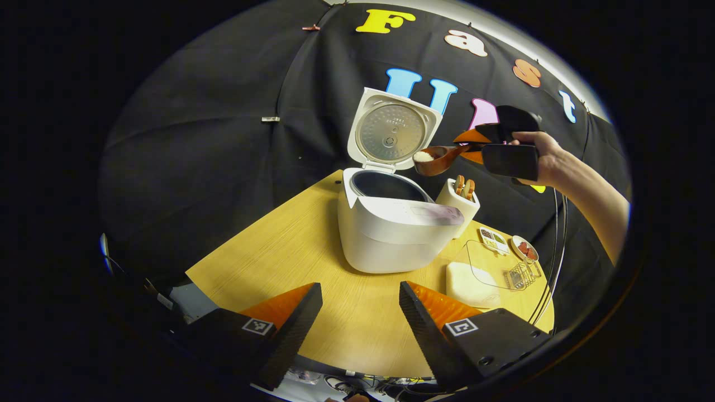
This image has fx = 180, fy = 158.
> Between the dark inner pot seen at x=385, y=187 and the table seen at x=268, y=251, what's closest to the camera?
table
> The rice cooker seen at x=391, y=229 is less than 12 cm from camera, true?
no
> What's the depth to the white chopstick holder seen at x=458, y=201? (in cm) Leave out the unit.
49.5
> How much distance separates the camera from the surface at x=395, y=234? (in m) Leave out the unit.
0.272
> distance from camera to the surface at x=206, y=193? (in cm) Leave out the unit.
57.7
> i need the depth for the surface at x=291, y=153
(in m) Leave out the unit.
0.833
